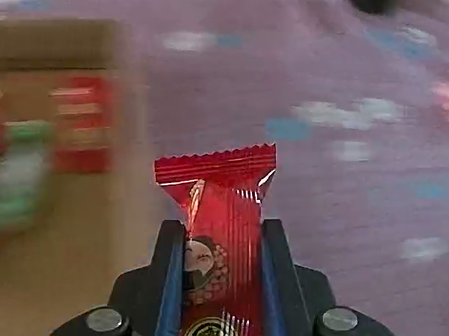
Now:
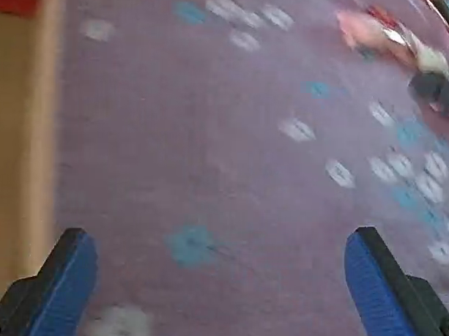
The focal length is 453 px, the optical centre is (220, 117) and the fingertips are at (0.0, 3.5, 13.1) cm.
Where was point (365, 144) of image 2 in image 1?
out of view
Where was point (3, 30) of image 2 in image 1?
[79, 196]
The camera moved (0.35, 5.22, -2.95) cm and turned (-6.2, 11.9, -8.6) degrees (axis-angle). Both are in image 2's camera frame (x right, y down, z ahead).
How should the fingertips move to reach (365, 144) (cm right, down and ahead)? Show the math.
In image 1: out of view, so can't triangulate
Depth by eye ≈ 30.4 cm
Right of the camera ≈ 10.1 cm
Down from the camera ≈ 1.9 cm
Offset = (right, down, depth) - fingertips = (10.1, 1.9, 30.4) - (0.0, 3.5, 13.1) = (10.1, -1.6, 17.3) cm
Between the fingers? no
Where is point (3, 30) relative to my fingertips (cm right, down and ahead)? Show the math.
In image 1: (79, 196)
Lens distortion: too large to triangulate
Depth by eye ≈ 23.5 cm
Right of the camera ≈ -12.4 cm
Down from the camera ≈ -5.0 cm
Offset = (right, down, depth) - fingertips = (-12.4, -5.0, 23.5) - (0.0, 3.5, 13.1) = (-12.4, -8.5, 10.4) cm
Between the fingers? no
